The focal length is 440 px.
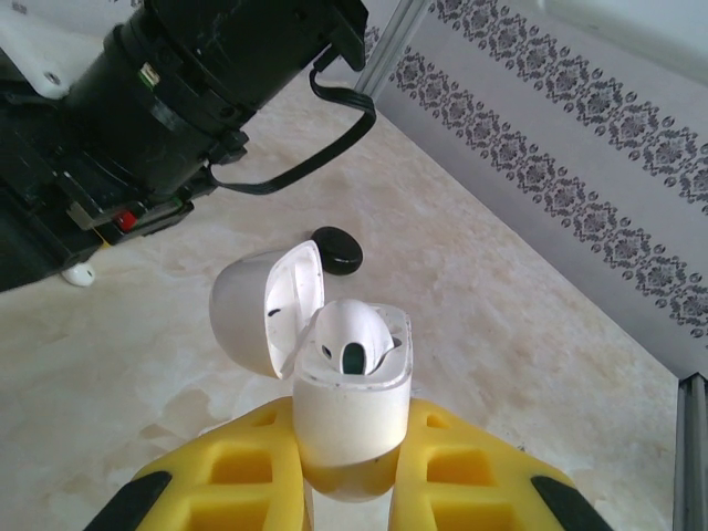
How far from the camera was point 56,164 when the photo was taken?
154mm

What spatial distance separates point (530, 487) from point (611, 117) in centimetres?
72.3

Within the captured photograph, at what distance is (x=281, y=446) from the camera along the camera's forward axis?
70mm

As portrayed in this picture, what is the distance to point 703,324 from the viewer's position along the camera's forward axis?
2.020 ft

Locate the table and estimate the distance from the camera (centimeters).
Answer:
[498, 332], 43.8 centimeters

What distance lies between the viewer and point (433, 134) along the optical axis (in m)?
0.806

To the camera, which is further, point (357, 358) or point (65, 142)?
point (65, 142)

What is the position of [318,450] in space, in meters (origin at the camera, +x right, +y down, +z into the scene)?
(-0.005, 0.029, 0.070)

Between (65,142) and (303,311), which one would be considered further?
(65,142)

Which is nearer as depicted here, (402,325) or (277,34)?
(402,325)

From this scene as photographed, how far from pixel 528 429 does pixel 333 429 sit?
0.337 metres

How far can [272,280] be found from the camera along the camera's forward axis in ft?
0.268

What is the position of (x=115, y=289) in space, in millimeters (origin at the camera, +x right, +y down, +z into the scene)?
(-137, 12, 256)

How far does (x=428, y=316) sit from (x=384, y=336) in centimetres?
32.6

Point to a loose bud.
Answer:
[79, 273]

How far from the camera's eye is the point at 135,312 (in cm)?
25.2

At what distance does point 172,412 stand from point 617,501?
347 mm

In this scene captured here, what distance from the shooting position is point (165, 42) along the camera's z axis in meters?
0.155

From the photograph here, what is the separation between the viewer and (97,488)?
0.183 meters

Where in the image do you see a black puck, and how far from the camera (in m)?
[337,249], 0.367 m

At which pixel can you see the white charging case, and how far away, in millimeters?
[352, 399], 67 millimeters
